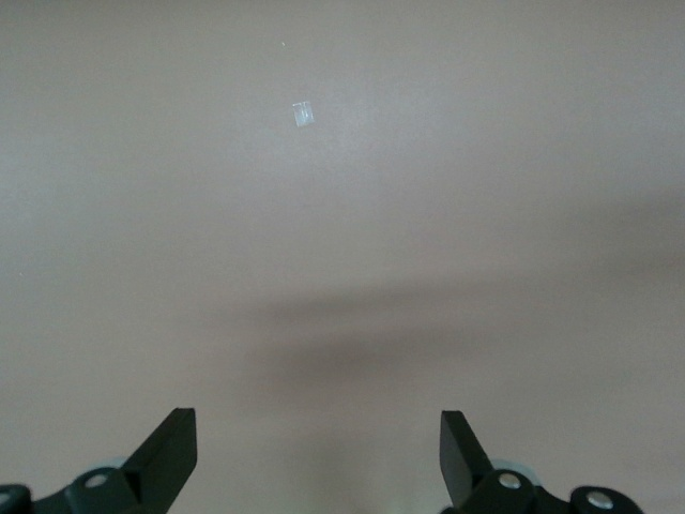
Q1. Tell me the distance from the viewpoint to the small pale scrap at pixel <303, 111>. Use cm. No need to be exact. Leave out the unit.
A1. 56

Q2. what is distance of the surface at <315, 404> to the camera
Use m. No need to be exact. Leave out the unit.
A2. 0.63

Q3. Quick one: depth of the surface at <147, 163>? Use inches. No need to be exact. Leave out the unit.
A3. 23

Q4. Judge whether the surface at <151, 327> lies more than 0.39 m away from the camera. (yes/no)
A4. Yes

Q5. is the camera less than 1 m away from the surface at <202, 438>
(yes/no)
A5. Yes

